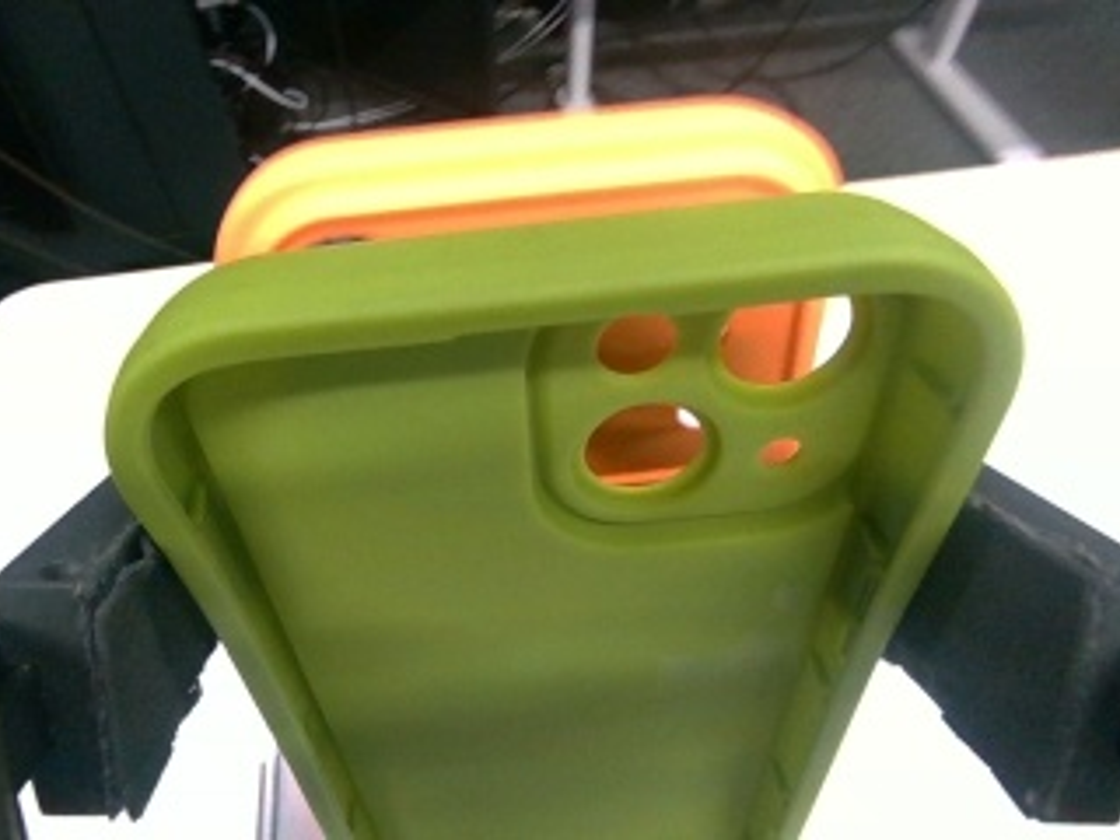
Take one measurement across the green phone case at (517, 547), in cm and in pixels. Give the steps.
Actual size ~ 7.1 cm
Edge pixels: (188, 584), (964, 497)
Apparent size = sqrt((964 - 188)**2 + (584 - 497)**2) = 781 px
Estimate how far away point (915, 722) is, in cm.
18.6
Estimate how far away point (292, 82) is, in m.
1.351
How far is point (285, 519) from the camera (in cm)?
7.5
